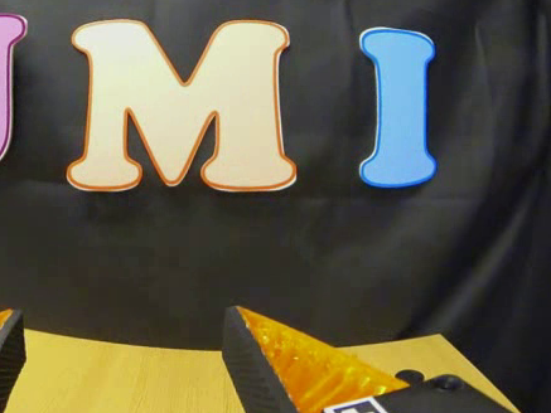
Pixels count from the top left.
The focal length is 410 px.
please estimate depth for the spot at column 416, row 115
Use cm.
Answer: roughly 74.5 cm
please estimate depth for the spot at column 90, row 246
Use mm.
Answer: roughly 669 mm
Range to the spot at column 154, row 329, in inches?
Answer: roughly 29.3 in
